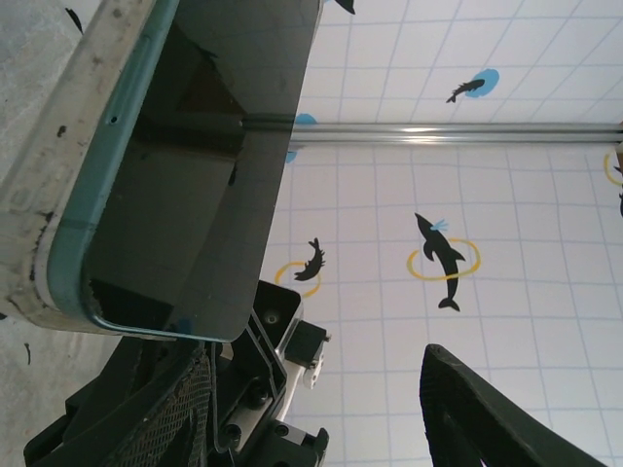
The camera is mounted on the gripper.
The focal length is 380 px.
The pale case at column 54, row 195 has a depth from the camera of 62 mm.
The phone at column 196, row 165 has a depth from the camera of 88 mm.
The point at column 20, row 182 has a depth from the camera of 63 mm.
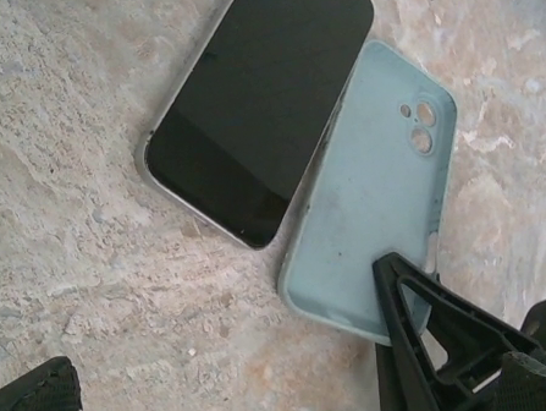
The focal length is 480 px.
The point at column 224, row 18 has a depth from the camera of 188 mm.
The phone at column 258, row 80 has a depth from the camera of 200 mm.
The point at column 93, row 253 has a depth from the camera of 163 mm.
